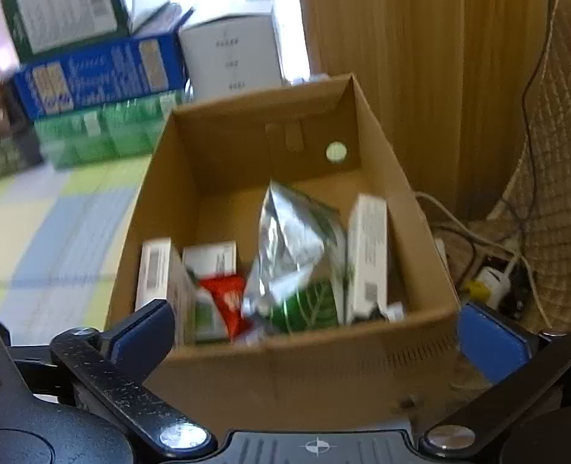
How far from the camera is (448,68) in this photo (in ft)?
2.636

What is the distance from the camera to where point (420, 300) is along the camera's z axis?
12.49 inches

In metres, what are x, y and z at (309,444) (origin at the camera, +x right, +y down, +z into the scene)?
(0.003, 0.029, 0.059)

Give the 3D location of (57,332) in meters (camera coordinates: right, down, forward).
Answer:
(-0.248, 0.112, 0.449)

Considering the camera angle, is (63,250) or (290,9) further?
(290,9)

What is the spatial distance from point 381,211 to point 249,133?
0.194 m

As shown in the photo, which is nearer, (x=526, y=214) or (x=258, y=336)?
(x=258, y=336)

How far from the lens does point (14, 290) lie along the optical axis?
50.9 cm

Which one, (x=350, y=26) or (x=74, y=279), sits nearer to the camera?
(x=74, y=279)

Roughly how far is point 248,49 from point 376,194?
0.937 feet

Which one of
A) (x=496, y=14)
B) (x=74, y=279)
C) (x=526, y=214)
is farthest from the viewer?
(x=526, y=214)

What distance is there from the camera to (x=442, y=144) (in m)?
0.916

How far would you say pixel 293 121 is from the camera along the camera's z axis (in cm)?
51.1

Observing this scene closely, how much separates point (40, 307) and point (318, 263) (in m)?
0.345

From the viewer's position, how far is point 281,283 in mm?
353

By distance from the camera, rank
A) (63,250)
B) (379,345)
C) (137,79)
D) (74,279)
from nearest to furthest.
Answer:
(379,345) → (74,279) → (63,250) → (137,79)

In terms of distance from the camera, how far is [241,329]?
13.98 inches

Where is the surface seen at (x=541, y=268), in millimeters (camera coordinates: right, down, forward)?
(490, 77, 784)

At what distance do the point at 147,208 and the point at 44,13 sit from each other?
39.2 centimetres

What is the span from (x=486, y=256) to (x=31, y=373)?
2.785 feet

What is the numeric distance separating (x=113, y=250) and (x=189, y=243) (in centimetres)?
11.4

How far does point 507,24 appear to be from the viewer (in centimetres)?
73.6

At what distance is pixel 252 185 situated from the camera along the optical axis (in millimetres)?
567
